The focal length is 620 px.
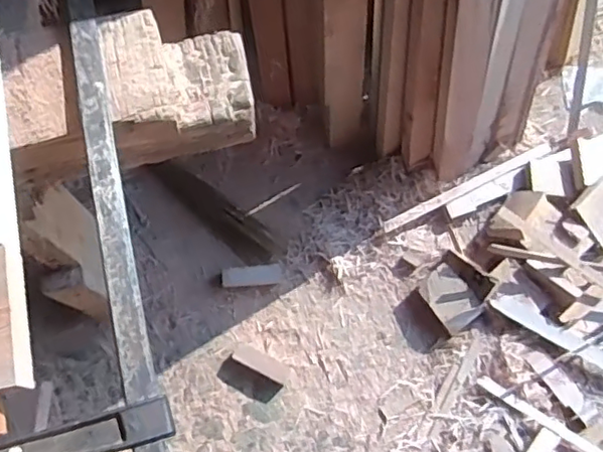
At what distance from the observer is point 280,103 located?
1.325 metres

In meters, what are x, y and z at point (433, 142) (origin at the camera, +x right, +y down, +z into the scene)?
(0.251, -0.159, 1.232)

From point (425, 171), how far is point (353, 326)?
1.139ft

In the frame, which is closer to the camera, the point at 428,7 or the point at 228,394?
the point at 428,7

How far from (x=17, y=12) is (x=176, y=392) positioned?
2.387ft

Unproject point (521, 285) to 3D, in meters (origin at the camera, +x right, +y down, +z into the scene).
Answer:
(0.426, 0.119, 1.234)

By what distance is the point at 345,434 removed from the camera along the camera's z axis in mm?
1167

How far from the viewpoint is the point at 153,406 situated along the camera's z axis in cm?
49.3

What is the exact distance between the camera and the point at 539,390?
119.3 cm

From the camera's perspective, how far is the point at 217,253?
4.129 feet

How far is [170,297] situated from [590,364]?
832 mm

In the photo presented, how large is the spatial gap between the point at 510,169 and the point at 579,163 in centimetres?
12.8

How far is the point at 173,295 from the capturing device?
4.059 ft

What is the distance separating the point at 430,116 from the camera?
1.176 meters

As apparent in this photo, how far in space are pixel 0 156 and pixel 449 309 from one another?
916 millimetres

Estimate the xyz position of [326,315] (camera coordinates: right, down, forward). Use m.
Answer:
(0.047, 0.182, 1.241)

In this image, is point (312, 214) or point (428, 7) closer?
point (428, 7)

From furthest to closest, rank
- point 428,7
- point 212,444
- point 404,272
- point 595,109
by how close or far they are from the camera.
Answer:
point 595,109 > point 404,272 > point 212,444 > point 428,7

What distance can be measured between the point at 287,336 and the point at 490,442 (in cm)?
42.9

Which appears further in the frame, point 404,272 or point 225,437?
point 404,272

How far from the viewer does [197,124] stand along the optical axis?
2.159ft

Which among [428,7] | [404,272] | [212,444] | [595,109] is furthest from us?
[595,109]

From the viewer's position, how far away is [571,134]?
1.378 metres
